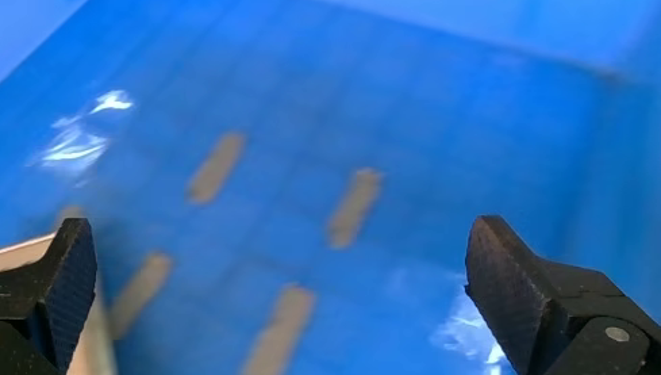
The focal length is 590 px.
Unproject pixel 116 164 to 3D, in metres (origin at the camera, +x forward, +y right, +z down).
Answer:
(0.291, -0.110, -0.012)

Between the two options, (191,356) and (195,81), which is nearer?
(191,356)

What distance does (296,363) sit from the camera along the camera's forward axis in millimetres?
233

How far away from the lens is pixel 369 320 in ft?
0.807

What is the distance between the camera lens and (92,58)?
341mm

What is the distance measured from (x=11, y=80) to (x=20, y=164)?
7.1cm

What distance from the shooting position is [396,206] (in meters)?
0.281

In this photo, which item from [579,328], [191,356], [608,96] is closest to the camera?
[579,328]

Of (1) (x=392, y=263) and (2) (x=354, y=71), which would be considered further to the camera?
(2) (x=354, y=71)

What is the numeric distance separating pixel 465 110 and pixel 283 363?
6.54 inches

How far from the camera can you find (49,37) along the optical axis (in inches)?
13.91

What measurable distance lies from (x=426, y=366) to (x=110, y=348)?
0.414 ft

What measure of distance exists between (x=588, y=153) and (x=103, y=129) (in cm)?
24.5

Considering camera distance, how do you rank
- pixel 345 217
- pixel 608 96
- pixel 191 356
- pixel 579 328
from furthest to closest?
1. pixel 608 96
2. pixel 345 217
3. pixel 191 356
4. pixel 579 328

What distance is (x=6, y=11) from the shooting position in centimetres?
32.1

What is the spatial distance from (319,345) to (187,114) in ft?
0.485

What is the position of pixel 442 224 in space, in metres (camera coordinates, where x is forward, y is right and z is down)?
(0.277, 0.049, 0.017)

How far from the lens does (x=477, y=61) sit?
345mm

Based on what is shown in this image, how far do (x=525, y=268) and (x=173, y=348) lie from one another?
0.153m

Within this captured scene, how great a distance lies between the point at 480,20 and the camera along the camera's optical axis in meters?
0.350

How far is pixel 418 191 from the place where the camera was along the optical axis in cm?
28.7

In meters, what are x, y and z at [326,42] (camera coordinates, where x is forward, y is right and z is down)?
(0.352, -0.004, -0.085)

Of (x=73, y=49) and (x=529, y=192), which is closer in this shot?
(x=529, y=192)
